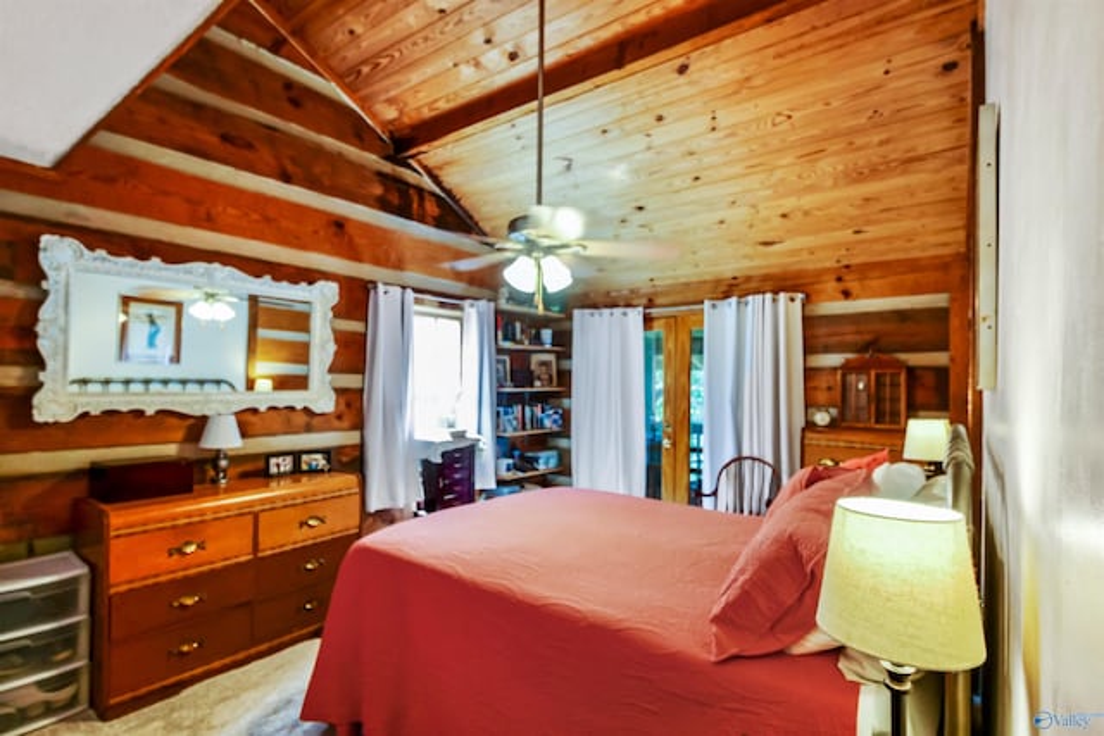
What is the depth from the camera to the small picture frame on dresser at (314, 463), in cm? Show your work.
Opposite edges: (298, 461), (331, 461)
Real size across the line of sight ≈ 20.9 cm
Size in the image = 331 - 298 = 33 px
Focal length ≈ 550 px
Distance from the camera = focal length * real size / size in the image = 550 * 20.9 / 33 = 348.3 cm
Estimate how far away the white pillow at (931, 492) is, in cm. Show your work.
Opposite edges: (912, 498), (949, 498)
Real size across the line of sight ≈ 11.6 cm
Size in the image = 949 - 912 = 37 px
Distance from the camera = focal length * real size / size in the image = 550 * 11.6 / 37 = 172.4 cm
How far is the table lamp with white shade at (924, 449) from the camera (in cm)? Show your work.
Opposite edges: (929, 417), (929, 474)
Real size across the line of sight ≈ 27.8 cm
Size in the image = 474 - 417 = 57 px
Distance from the camera = focal length * real size / size in the image = 550 * 27.8 / 57 = 268.2 cm
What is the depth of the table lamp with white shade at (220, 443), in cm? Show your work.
Opposite edges: (236, 417), (213, 479)
Real size across the line of sight ≈ 35.6 cm
Size in the image = sqrt((236 - 213)^2 + (479 - 417)^2) = 66 px
Distance from the camera = focal length * real size / size in the image = 550 * 35.6 / 66 = 296.7 cm
